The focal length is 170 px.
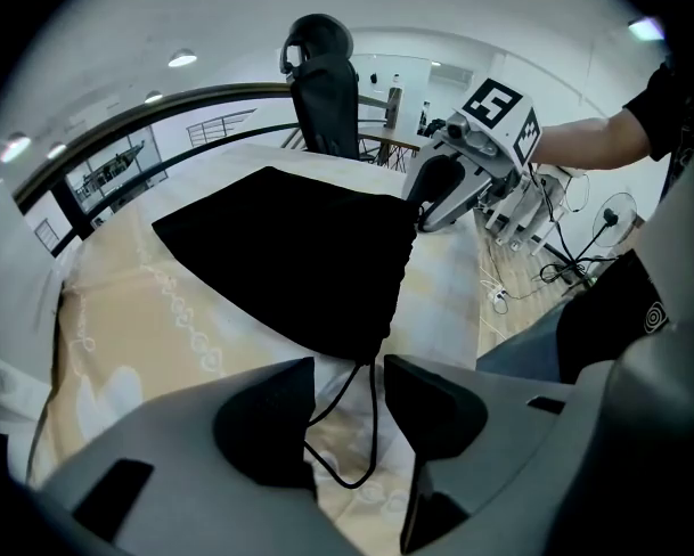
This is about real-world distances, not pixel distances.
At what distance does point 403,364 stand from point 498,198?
0.247m

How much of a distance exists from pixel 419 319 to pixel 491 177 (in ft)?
0.548

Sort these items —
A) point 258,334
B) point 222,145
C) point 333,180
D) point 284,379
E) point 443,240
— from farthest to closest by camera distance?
point 222,145
point 333,180
point 443,240
point 258,334
point 284,379

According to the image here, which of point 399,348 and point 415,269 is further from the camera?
point 415,269

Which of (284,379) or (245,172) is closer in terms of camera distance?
(284,379)

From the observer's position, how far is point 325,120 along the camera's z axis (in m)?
0.420

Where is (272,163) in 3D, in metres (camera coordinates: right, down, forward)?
(-0.181, -0.279, 0.355)

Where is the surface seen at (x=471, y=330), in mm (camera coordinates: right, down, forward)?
(109, 47, 129)

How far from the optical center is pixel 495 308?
3.503ft

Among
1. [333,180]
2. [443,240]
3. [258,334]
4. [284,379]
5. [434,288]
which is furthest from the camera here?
[333,180]

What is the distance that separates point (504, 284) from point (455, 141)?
167.2 cm

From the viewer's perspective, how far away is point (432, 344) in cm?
12.1

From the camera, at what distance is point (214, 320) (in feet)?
0.384

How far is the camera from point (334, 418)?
0.088 meters

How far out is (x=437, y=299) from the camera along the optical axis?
147 mm

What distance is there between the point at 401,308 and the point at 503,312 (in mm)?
1483

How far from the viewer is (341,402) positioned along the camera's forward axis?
94 mm

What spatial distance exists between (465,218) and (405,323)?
24.4 centimetres

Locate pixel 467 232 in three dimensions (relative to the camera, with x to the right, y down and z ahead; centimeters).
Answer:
(18.2, -6.7, 22.5)

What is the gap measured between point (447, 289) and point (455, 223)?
0.472 ft

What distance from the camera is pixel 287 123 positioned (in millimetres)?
739

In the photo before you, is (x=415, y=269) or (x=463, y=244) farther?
(x=463, y=244)

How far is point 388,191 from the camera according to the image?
28.3cm
